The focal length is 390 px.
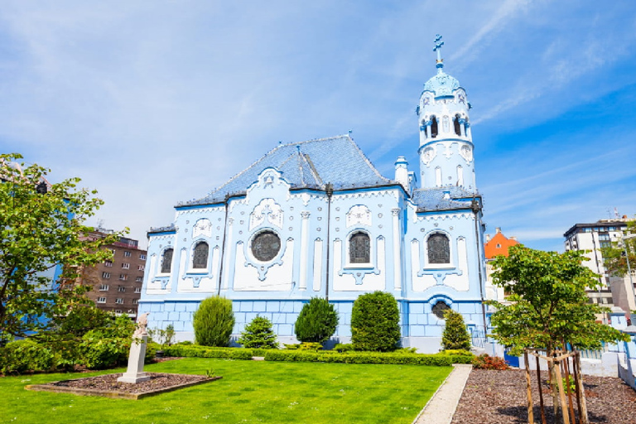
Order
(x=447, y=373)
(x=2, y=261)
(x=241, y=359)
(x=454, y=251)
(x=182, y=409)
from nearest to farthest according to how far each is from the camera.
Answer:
1. (x=2, y=261)
2. (x=182, y=409)
3. (x=447, y=373)
4. (x=241, y=359)
5. (x=454, y=251)

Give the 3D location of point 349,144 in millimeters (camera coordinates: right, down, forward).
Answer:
(2511, -5457, 31422)

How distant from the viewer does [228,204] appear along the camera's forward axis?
1145 inches

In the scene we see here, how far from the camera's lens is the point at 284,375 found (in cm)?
1538

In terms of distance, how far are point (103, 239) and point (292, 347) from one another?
15.9 meters

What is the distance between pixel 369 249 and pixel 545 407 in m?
15.4

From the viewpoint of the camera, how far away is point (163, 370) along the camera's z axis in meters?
16.4

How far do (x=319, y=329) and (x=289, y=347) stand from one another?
1.98 meters

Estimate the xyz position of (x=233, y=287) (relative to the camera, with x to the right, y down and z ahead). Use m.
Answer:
(-5.73, 5.17, 26.52)

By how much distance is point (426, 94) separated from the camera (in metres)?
37.0

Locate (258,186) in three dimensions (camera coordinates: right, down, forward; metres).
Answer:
(-4.28, -1.83, 28.11)

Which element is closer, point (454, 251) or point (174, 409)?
point (174, 409)

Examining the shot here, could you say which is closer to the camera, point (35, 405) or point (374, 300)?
point (35, 405)

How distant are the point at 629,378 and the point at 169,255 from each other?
29.2 meters

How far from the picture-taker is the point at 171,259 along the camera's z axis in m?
31.3

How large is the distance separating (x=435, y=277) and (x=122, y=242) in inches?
2136

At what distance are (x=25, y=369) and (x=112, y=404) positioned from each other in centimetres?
730

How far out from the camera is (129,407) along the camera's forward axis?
9.98m

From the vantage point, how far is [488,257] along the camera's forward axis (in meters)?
47.3

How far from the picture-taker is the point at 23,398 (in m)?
10.5

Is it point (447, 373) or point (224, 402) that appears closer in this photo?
point (224, 402)

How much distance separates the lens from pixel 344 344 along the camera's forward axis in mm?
22469

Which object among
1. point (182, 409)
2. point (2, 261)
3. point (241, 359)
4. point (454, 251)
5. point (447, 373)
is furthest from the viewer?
point (454, 251)
